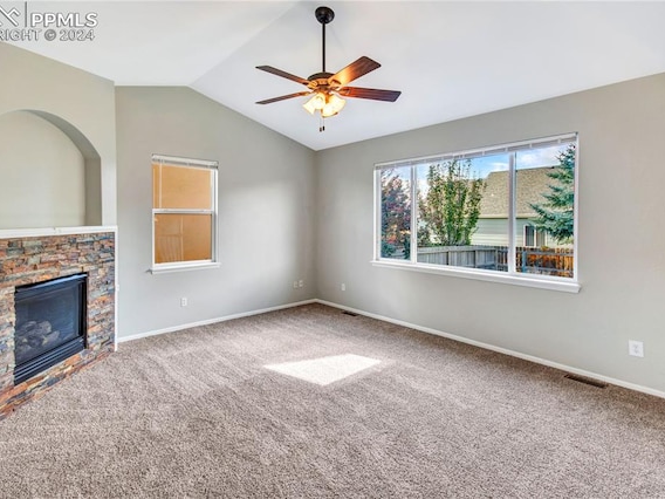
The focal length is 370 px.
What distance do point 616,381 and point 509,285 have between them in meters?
1.19

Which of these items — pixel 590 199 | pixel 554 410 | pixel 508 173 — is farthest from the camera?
pixel 508 173

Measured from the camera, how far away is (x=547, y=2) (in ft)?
8.31

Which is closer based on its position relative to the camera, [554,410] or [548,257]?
[554,410]

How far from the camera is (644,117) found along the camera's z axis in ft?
9.97

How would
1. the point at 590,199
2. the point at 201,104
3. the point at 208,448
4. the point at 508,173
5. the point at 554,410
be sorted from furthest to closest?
the point at 201,104
the point at 508,173
the point at 590,199
the point at 554,410
the point at 208,448

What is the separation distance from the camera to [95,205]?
12.3ft

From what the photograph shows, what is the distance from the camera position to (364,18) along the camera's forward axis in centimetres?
296

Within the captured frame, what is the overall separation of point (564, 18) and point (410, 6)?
3.55ft

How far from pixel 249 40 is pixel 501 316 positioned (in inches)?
150

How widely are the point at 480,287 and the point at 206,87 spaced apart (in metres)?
4.07

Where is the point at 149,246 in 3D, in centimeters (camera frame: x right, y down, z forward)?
(-222, -3, 438)

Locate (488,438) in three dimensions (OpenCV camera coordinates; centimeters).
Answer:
(103, 125, 244)

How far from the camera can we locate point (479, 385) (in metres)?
3.21

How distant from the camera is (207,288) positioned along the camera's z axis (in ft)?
16.2

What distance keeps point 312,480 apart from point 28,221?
3.19m

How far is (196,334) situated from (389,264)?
2.68m

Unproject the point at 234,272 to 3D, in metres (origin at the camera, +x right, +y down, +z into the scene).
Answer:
(-1.41, 0.33, 5.23)

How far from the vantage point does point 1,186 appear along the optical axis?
2.94 meters

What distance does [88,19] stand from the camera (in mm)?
2685

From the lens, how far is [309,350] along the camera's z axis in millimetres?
4023

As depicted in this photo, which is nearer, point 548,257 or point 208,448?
point 208,448
